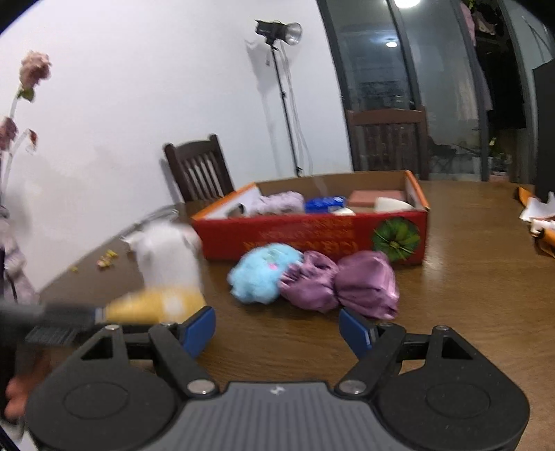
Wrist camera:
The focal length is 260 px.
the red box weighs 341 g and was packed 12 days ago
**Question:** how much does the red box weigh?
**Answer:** 341 g

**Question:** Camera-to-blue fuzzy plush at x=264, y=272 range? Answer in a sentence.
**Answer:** It's roughly 0.270 metres from the lens.

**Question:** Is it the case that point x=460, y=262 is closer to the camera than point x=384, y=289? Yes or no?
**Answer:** no

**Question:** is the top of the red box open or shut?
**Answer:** open

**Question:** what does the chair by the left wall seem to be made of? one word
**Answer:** wood

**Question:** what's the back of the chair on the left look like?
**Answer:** it has upright slats with gaps between them.

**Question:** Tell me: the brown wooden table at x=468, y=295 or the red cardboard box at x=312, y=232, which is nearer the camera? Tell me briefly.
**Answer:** Going with the brown wooden table.

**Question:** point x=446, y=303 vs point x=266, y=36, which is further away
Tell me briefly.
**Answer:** Farther: point x=266, y=36

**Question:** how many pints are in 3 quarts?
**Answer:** 6 pints

